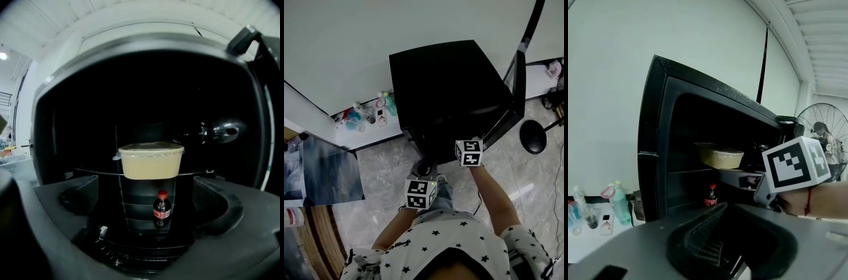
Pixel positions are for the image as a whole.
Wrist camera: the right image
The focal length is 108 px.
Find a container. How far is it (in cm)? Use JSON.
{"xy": [722, 157], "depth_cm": 27.2}
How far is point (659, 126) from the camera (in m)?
0.11
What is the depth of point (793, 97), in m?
1.90
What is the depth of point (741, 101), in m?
0.18
